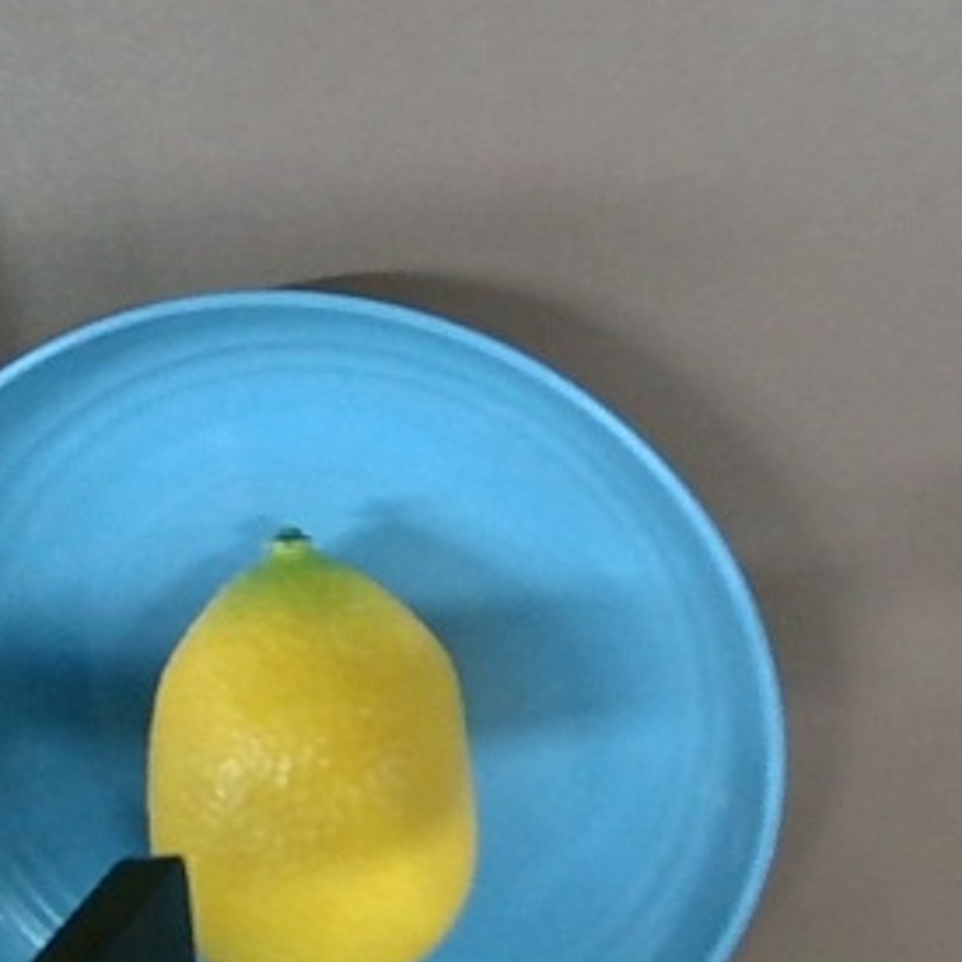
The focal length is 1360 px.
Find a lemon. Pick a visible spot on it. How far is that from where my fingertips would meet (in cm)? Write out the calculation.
Where the fingertips would meet: pixel (594, 869), depth ≈ 16.4 cm
Lemon: pixel (306, 739), depth ≈ 24.0 cm
Ahead = object depth - fingertip depth = 24.0 - 16.4 = 7.6 cm
Right of the fingertips ≈ -5.6 cm
Down from the fingertips ≈ 0.5 cm
Total distance = sqrt(ahead^2 + right^2 + down^2) = sqrt(7.6^2 + (-5.6)^2 + 0.5^2) = 9.5 cm
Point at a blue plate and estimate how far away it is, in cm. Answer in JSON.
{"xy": [33, 561], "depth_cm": 27.9}
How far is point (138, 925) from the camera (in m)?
0.134
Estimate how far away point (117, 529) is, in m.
0.280
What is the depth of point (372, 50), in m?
0.270
